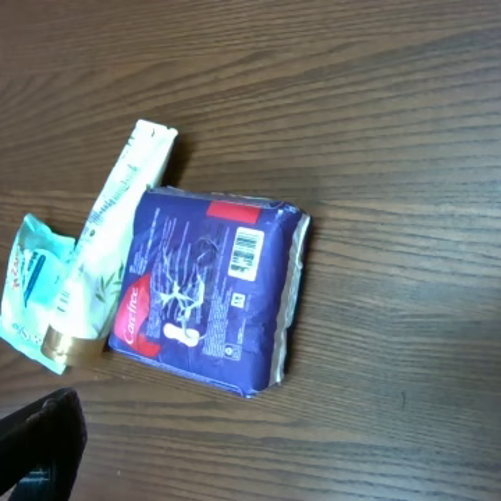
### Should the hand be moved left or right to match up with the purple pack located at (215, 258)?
left

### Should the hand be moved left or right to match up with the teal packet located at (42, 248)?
left

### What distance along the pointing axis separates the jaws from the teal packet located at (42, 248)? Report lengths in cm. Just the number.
29.3

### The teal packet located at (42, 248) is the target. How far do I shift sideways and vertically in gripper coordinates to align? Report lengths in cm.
23.2 left / 9.6 down

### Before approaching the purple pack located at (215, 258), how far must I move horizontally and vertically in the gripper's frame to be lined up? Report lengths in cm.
5.7 left / 5.8 down

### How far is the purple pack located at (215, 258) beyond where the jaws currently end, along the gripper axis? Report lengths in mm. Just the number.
197

